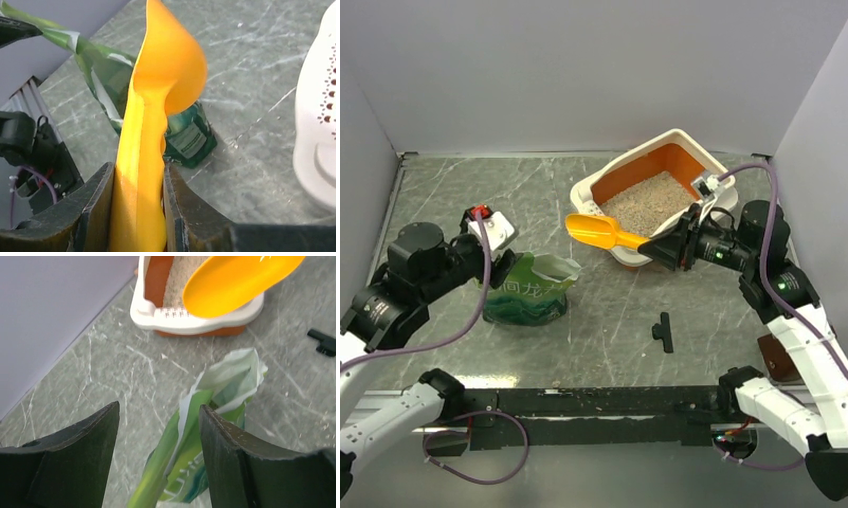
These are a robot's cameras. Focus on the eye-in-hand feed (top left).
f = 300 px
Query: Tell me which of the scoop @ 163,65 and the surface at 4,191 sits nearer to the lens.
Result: That's the scoop @ 163,65.
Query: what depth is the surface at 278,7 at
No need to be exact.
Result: Looks like 58cm.
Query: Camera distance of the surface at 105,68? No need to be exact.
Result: Maybe 34cm.
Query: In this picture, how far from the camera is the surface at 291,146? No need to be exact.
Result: About 45cm.
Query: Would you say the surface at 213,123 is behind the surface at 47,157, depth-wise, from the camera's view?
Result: Nope.
